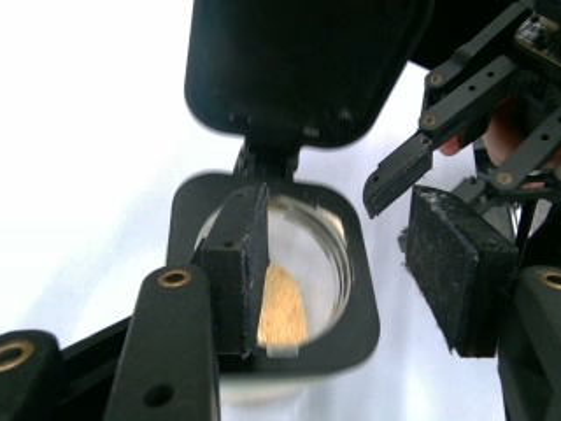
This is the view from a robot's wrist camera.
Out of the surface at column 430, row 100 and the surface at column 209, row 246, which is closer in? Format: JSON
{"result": "surface at column 209, row 246"}
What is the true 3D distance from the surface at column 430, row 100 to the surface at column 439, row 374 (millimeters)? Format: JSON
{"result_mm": 157}
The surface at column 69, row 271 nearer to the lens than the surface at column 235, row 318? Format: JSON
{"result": false}
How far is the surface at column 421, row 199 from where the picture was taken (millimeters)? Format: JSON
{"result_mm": 94}
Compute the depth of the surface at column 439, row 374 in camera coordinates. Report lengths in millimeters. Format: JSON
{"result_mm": 218}
